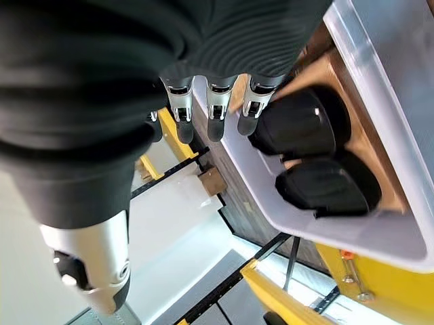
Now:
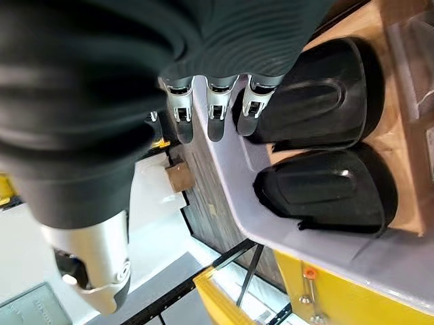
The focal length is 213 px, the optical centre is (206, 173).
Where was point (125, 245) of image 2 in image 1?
on the gripper
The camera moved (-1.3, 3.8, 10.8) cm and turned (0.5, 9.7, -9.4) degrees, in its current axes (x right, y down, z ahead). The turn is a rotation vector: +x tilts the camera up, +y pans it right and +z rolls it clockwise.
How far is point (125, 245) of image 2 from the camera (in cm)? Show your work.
Same point in image 1: it moves with the camera, so can't triangulate
Depth ≈ 7.6 cm
